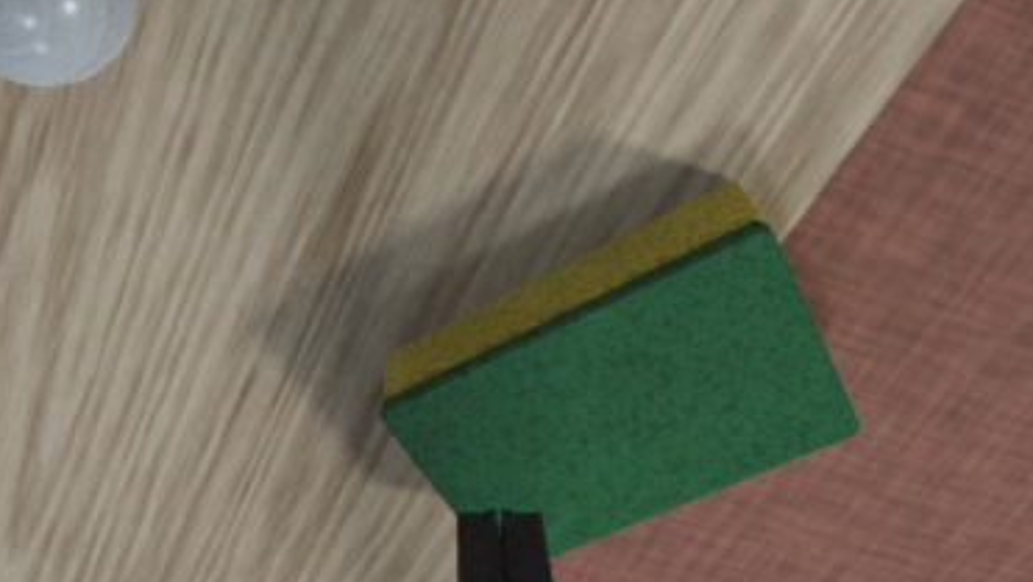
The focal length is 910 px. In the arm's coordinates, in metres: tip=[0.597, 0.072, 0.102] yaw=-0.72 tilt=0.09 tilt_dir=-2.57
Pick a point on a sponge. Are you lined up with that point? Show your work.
Sponge: at (625, 380)
Going straight down, the gripper lands at: (478, 183)
Error right in the image ≈ 0.040 m
Error up in the image ≈ -0.042 m
Image right, in the arm's axes = (cos(yaw), sin(yaw)) = (cos(-0.72), sin(-0.72)) = (0.752, -0.659)
Image up, in the arm's axes = (-sin(yaw), cos(yaw)) = (0.659, 0.752)
Move = error right · image right + error up · image up = 0.040 · (0.752, -0.659) + (-0.042) · (0.659, 0.752) = (0.002, -0.058) m
Goal = tip + move = (0.597, 0.072) + (0.002, -0.058) = (0.599, 0.014) m
Distance to move = √(0.002² + (-0.058)²) = 0.058 m
Lined up (within 0.02 m)? 0.058 ≥ 0.02, so no
